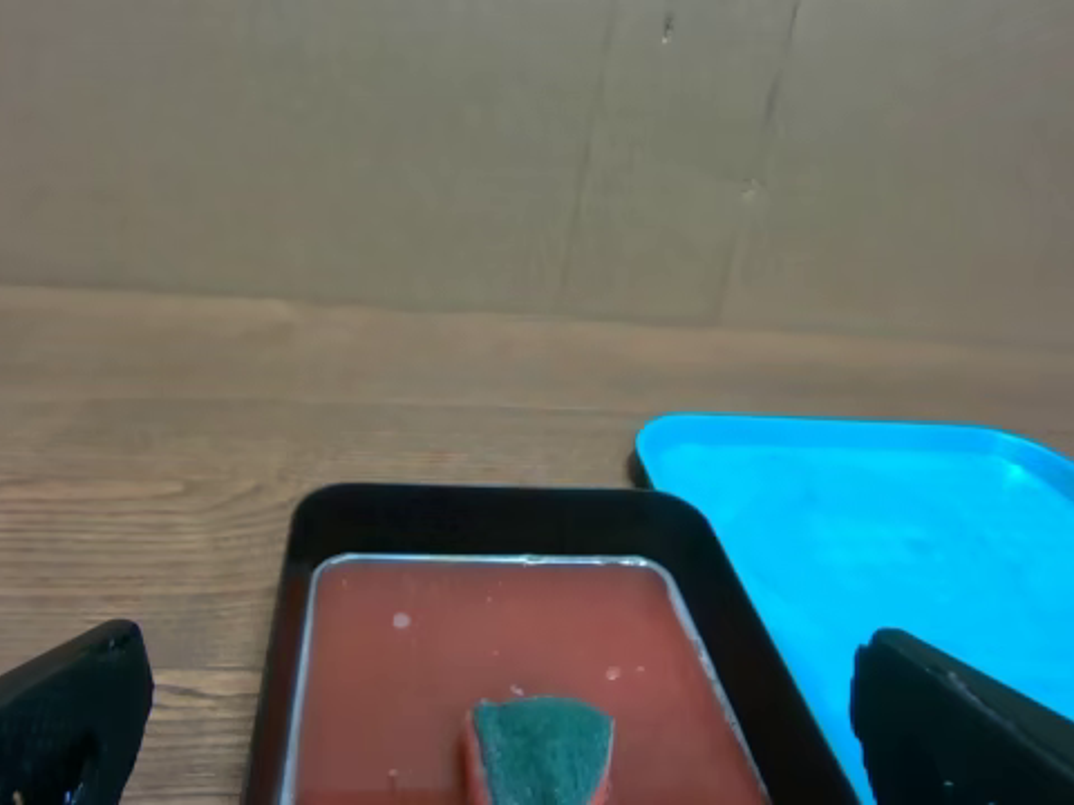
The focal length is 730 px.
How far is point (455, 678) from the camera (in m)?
0.291
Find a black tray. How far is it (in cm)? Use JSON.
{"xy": [359, 517], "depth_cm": 33.4}
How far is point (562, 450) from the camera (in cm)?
45.1
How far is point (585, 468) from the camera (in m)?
0.436
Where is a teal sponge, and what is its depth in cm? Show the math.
Pixel: (538, 741)
Edge pixels: (466, 751), (611, 751)
Span in pixels = 611 - 466 = 145 px
Actual span: about 4.9 cm
Distance = focal length * actual span / span in pixels = 730 * 4.9 / 145 = 24.7 cm
